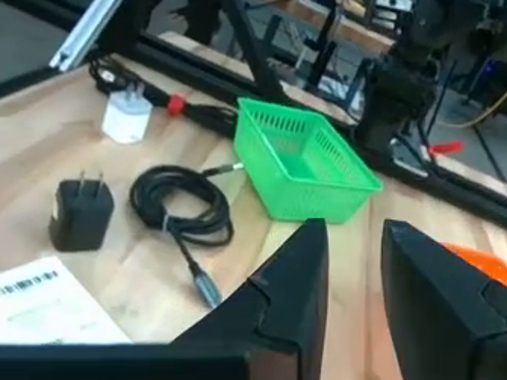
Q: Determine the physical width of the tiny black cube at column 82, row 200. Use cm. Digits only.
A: 3.8
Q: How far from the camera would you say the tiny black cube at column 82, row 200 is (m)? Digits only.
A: 0.321
